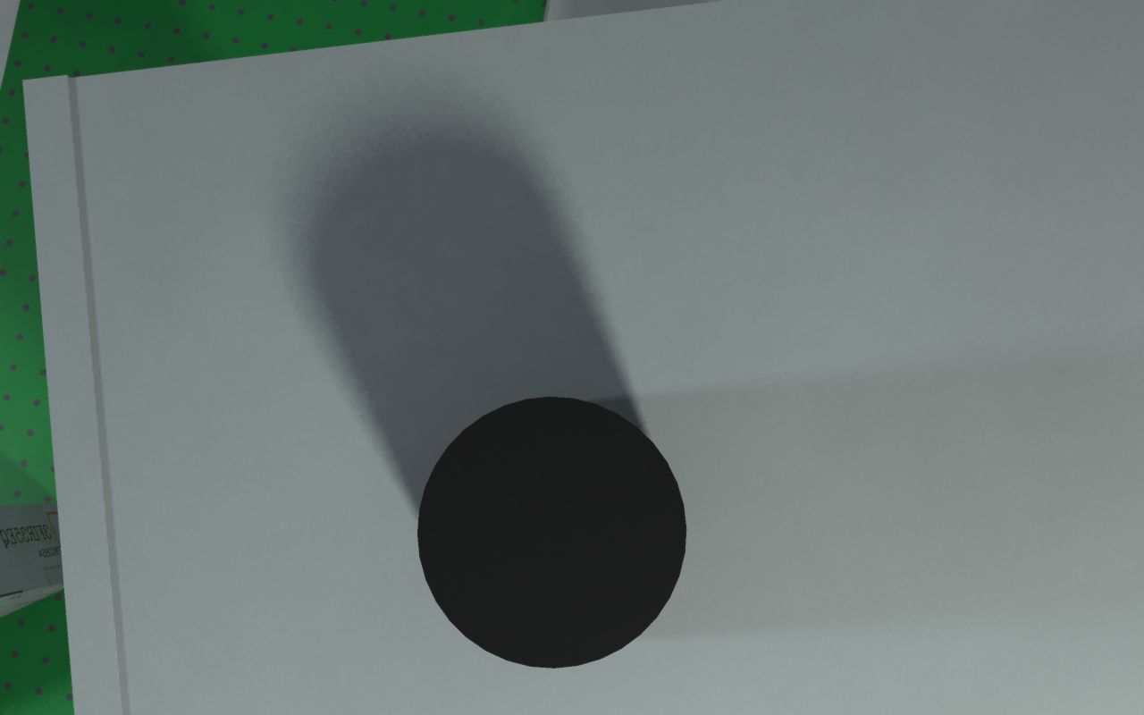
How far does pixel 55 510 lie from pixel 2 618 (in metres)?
0.057

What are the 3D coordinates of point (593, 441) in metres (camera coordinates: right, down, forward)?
(0.004, 0.015, 0.207)

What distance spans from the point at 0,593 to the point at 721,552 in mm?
345

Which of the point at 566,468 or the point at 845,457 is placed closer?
the point at 566,468

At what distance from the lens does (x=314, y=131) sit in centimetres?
24.1

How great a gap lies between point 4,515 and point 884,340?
0.400m

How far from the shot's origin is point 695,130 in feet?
0.792

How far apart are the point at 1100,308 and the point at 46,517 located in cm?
45.7

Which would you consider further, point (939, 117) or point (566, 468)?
point (939, 117)

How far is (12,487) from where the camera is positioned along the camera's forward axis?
55.4 centimetres

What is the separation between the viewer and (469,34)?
243 mm

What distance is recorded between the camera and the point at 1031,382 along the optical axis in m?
0.237

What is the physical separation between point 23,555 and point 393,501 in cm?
32.9

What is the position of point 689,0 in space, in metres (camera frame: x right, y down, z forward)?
(0.057, -0.172, 0.575)

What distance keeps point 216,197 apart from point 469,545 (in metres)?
0.091

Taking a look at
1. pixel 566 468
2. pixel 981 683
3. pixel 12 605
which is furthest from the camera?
pixel 12 605

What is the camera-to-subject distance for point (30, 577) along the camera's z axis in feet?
1.618

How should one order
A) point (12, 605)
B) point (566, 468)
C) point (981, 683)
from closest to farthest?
point (566, 468) < point (981, 683) < point (12, 605)

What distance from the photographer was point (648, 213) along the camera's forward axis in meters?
0.240

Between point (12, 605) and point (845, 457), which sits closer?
point (845, 457)

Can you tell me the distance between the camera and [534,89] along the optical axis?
0.242 m

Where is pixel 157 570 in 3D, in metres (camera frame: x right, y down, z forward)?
(-0.081, 0.042, 0.234)

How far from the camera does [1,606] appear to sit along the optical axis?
498 millimetres
